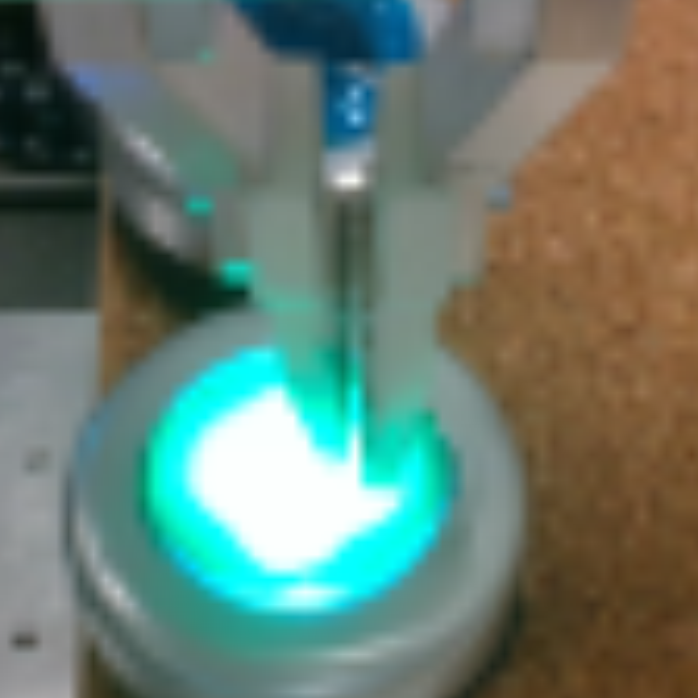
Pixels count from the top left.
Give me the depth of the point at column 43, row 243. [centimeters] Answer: 163.9 centimeters
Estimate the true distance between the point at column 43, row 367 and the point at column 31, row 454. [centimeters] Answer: 5.7 centimeters
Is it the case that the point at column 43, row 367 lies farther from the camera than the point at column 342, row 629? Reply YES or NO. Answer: YES
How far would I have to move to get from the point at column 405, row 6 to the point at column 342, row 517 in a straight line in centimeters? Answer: 9.8 centimeters
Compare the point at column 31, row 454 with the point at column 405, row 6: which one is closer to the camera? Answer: the point at column 405, row 6
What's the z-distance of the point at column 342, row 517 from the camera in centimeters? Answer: 18.4 centimeters
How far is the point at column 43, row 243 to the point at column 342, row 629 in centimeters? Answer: 151.8 centimeters
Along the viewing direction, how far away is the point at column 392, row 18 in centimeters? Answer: 23.1 centimeters
